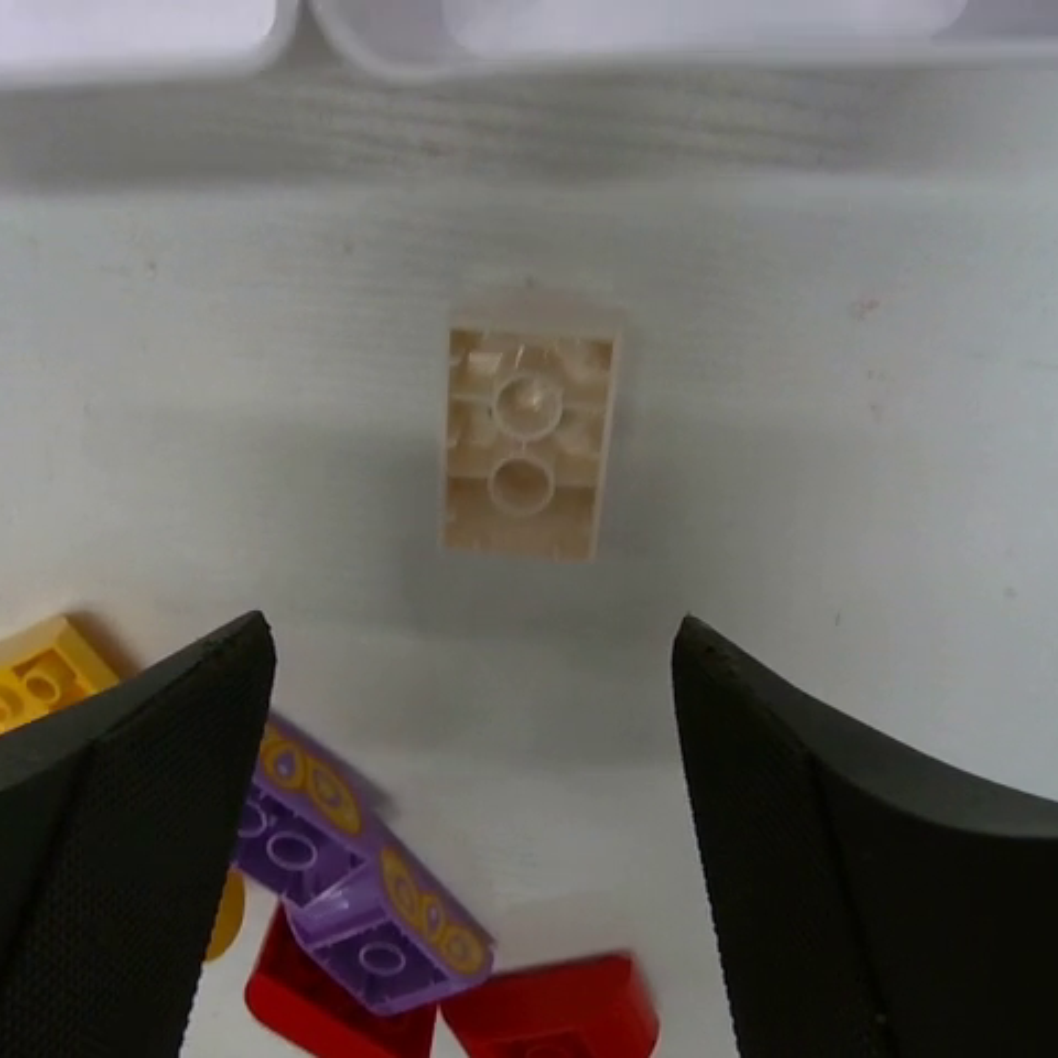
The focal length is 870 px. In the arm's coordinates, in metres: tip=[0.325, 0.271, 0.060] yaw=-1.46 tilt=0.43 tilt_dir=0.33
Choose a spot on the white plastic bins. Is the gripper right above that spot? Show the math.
White plastic bins: pixel (730, 36)
Going straight down, the gripper lands at: (490, 558)
Error right in the image ≈ 0.040 m
Error up in the image ≈ 0.093 m
Image right, in the arm's axes = (cos(yaw), sin(yaw)) = (cos(-1.46), sin(-1.46)) = (0.111, -0.994)
Image up, in the arm's axes = (-sin(yaw), cos(yaw)) = (0.994, 0.111)
Move = error right × image right + error up × image up = 0.040 × (0.111, -0.994) + 0.093 × (0.994, 0.111) = (0.097, -0.029) m
New position = tip + move = (0.325, 0.271) + (0.097, -0.029) = (0.422, 0.242) m
Length of the move = √(0.097² + (-0.029)²) = 0.101 m
Lined up (within 0.02 m)? 0.101 ≥ 0.02, so no
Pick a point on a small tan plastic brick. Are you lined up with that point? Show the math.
Small tan plastic brick: pixel (521, 448)
Going straight down, the gripper lands at: (490, 558)
Error right in the image ≈ 0.006 m
Error up in the image ≈ 0.024 m
Image right, in the arm's axes = (cos(yaw), sin(yaw)) = (cos(-1.46), sin(-1.46)) = (0.111, -0.994)
Image up, in the arm's axes = (-sin(yaw), cos(yaw)) = (0.994, 0.111)
Move = error right × image right + error up × image up = 0.006 × (0.111, -0.994) + 0.024 × (0.994, 0.111) = (0.025, -0.003) m
New position = tip + move = (0.325, 0.271) + (0.025, -0.003) = (0.350, 0.268) m
Length of the move = √(0.025² + (-0.003)²) = 0.025 m
Lined up (within 0.02 m)? 0.025 ≥ 0.02, so no
